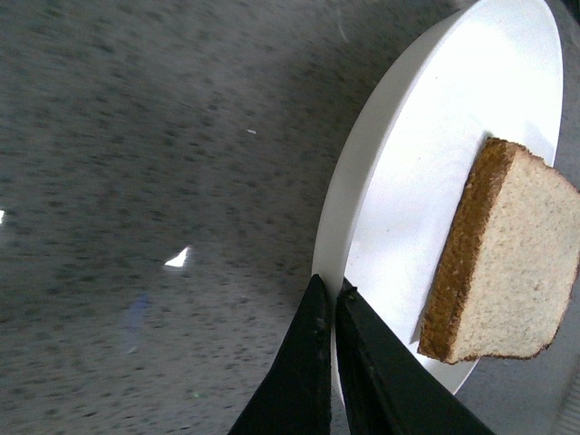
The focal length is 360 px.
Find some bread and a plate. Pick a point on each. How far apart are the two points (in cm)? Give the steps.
Bread: at (508, 262), depth ≈ 16.8 cm
Plate: at (407, 182), depth ≈ 14.5 cm
Offset across the image ≈ 6.5 cm
Depth offset = 16.8 − 14.5 = 2.3 cm
Distance = √(offset across the image² + depth offset²) = √(6.5² + 2.3²) = 6.9 cm
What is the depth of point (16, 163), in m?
0.097
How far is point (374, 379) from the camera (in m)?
0.064
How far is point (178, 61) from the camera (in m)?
0.114
